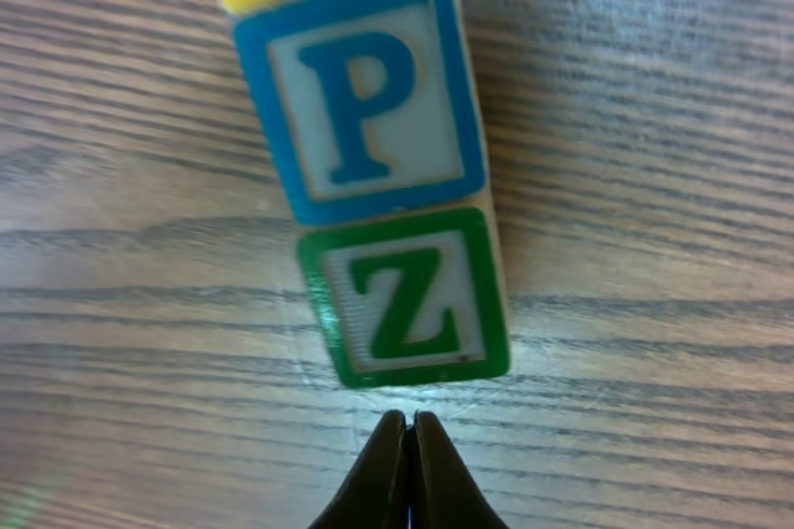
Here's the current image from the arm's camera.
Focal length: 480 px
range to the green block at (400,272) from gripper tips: 1.5 in
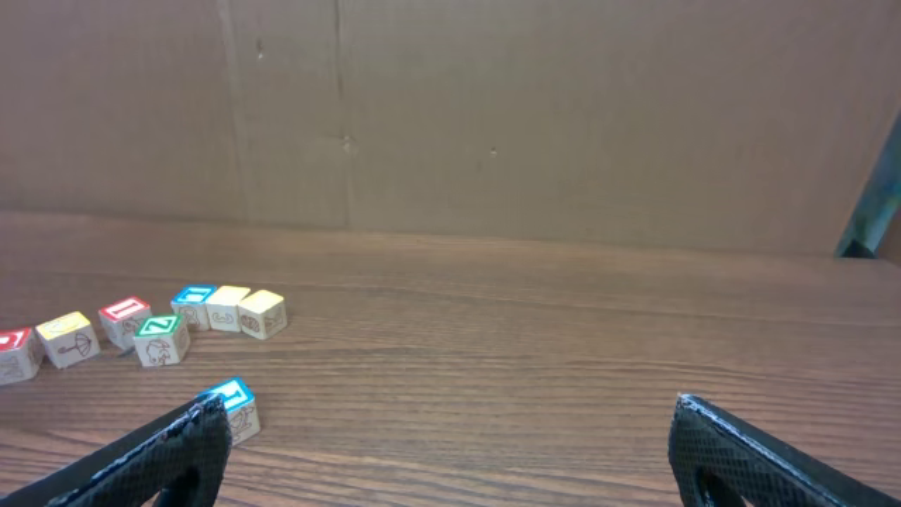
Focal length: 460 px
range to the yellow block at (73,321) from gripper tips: 16.5 in
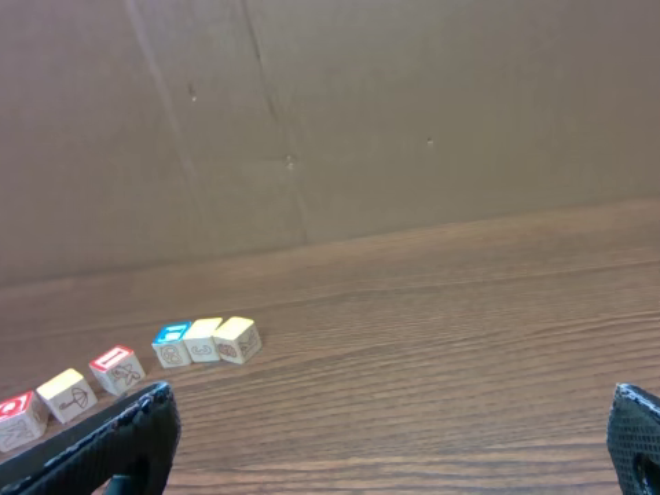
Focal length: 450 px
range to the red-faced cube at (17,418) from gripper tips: 16.7 in
